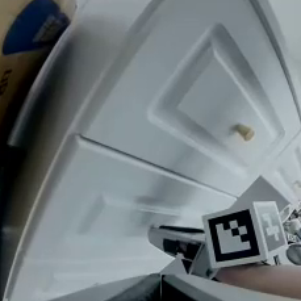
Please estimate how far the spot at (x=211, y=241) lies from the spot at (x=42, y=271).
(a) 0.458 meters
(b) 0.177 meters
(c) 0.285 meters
(c) 0.285 meters
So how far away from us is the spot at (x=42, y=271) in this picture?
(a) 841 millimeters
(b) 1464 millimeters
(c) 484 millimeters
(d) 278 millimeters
(d) 278 millimeters
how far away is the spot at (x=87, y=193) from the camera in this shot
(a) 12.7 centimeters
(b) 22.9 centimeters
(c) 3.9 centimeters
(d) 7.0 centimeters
(b) 22.9 centimeters
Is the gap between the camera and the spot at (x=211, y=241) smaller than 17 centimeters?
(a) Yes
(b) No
(b) No
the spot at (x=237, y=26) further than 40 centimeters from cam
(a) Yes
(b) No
(b) No
